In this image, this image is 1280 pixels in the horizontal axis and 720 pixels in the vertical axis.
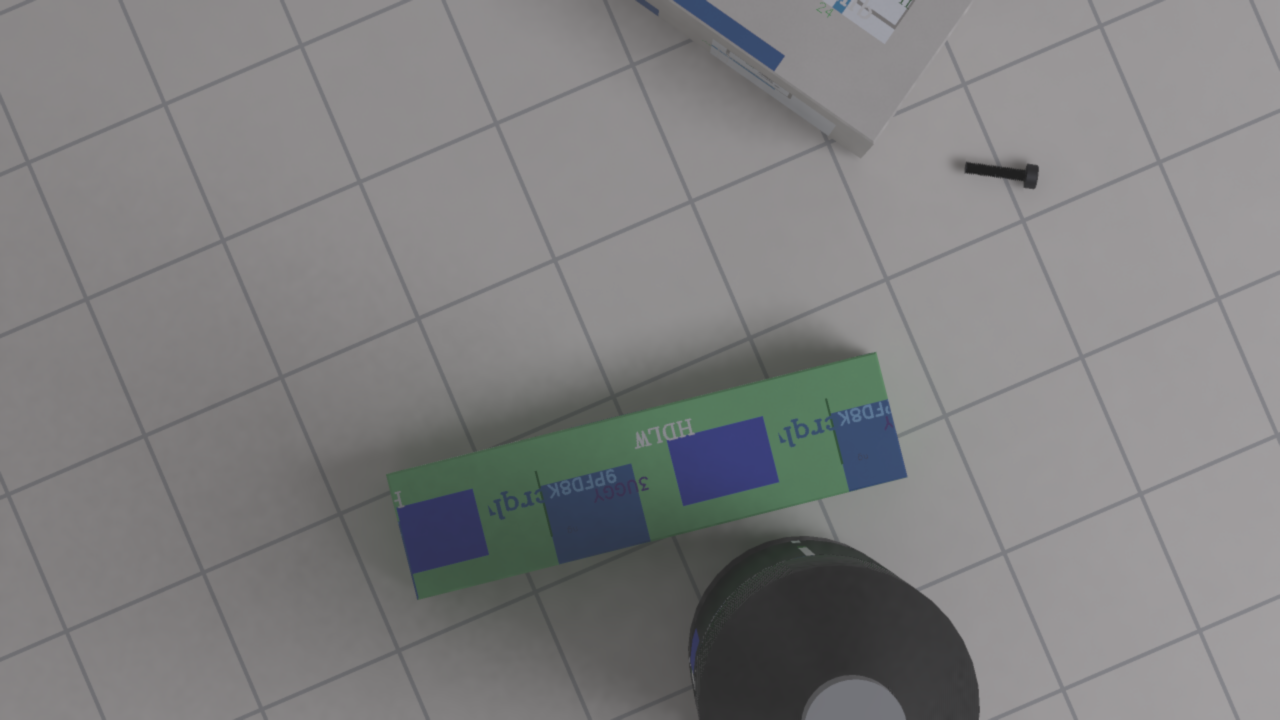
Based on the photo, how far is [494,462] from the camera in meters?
1.237

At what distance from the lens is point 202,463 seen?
1275 millimetres

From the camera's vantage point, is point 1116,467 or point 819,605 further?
point 1116,467

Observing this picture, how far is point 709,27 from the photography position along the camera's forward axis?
47.43 inches

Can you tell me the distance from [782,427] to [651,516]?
5.9cm

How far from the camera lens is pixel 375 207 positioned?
50.23 inches

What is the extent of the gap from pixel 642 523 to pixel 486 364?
0.092 meters

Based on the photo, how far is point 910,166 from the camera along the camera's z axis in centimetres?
127.6

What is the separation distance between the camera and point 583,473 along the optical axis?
4.059 feet

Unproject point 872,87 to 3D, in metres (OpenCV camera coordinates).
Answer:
(0.084, -0.099, 1.204)

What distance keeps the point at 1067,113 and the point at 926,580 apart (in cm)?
18.7

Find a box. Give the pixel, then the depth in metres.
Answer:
(646,475), 1.237 metres

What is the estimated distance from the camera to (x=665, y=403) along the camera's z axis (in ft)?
4.183

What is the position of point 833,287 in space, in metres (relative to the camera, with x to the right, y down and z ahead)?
(0.074, -0.028, 1.275)

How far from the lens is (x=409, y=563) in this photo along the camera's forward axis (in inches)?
48.70
